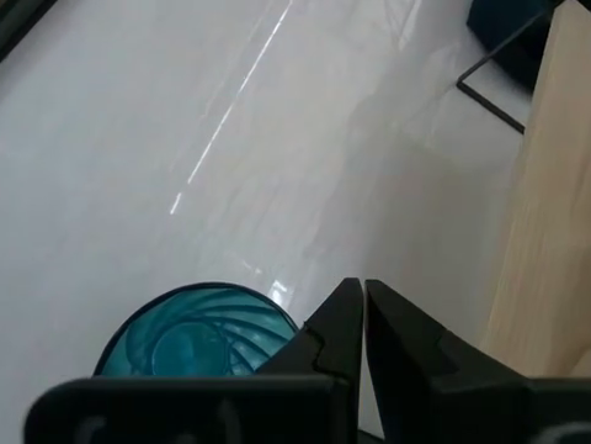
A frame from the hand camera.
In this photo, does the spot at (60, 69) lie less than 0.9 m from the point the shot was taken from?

yep

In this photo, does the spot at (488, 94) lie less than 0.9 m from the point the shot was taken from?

yep

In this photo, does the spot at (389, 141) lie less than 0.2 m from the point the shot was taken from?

nope

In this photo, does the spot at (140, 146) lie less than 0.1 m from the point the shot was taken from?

nope

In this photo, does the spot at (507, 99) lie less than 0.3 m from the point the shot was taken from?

nope

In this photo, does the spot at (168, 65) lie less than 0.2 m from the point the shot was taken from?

nope

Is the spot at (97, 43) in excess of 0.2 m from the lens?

yep

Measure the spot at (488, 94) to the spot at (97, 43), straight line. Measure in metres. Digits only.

0.43

